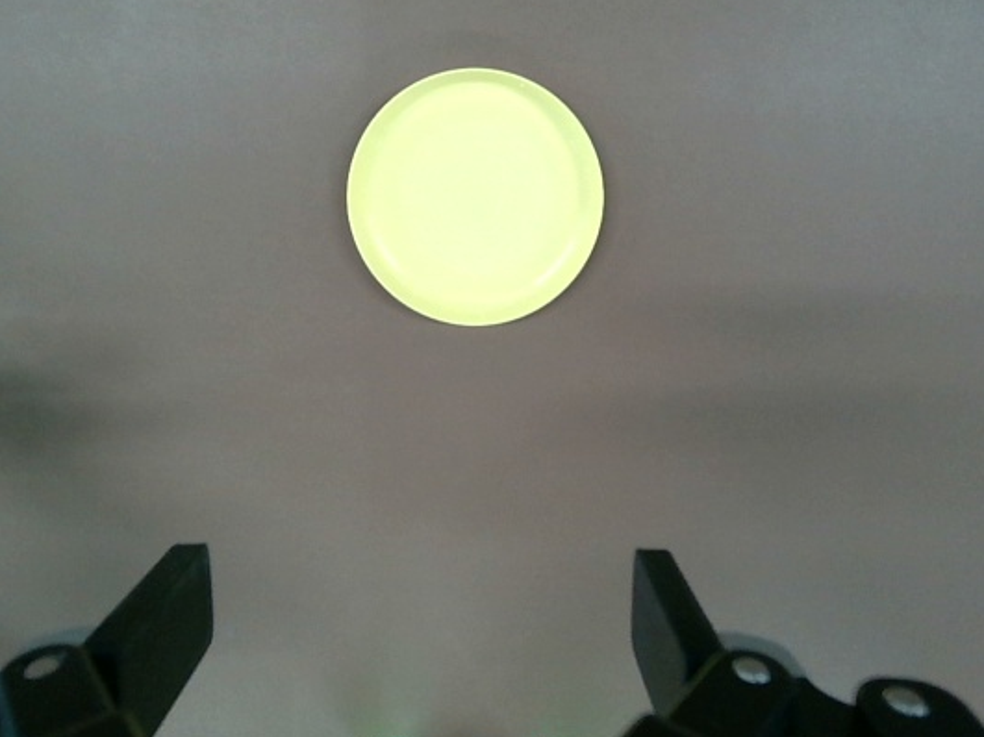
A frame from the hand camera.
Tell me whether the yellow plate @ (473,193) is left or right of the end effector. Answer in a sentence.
Compared with the jaws, the yellow plate @ (473,193) is off to the right.
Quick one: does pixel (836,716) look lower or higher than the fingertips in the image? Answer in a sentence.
Pixel (836,716) is lower in the image.
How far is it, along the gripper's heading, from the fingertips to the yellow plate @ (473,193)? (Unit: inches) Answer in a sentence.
The fingertips would draw level with the yellow plate @ (473,193) after a forward move of 15.0 in.
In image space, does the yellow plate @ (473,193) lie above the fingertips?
Yes.
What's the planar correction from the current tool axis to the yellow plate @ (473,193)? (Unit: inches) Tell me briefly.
You'd move 0.5 in right and 3.9 in up.
